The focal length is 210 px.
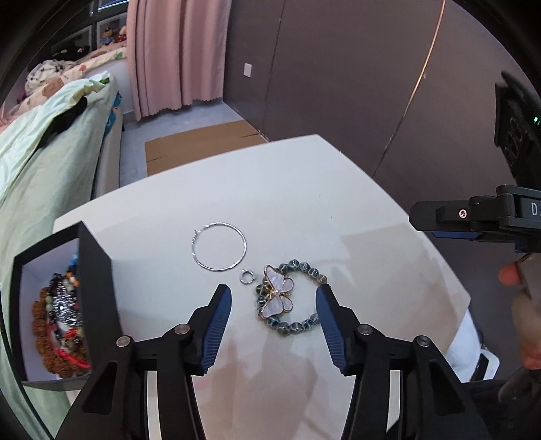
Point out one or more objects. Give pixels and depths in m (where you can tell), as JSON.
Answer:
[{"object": "pale green cover", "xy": [41, 162]}, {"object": "thin silver bangle", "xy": [244, 244]}, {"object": "black jewelry box", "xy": [96, 271], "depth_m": 0.114}, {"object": "dark panelled wall", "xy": [338, 85], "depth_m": 0.564}, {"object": "pearly butterfly charm", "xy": [279, 298], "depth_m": 0.157}, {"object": "white table", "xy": [304, 190], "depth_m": 0.240}]

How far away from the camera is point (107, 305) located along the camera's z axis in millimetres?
111

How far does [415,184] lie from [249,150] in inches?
19.67

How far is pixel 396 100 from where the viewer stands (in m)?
0.421

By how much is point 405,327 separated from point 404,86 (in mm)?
598

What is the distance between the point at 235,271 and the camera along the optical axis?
0.171 meters

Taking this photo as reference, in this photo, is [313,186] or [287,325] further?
[313,186]

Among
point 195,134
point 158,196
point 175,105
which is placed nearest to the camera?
point 158,196

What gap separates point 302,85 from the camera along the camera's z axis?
0.699 meters

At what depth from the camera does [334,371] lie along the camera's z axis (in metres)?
0.131

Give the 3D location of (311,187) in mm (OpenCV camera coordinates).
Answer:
(48, -58, 244)

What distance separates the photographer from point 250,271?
172mm

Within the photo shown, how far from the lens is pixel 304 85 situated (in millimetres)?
693

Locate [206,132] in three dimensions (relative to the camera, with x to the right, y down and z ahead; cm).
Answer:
(-39.6, -61.8, 109.7)

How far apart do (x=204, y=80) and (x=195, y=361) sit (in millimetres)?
1639

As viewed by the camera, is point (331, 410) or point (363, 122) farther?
point (363, 122)

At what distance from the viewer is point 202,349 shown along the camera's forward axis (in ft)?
0.223

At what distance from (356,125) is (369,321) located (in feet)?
2.133
